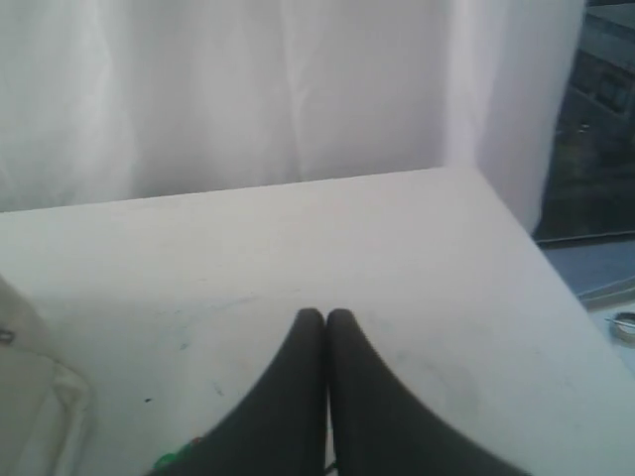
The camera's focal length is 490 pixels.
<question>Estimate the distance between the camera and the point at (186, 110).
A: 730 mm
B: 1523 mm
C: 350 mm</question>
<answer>A</answer>
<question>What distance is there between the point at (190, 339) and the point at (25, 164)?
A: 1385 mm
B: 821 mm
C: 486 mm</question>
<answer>C</answer>
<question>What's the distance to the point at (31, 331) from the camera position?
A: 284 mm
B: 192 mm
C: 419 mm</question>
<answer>C</answer>
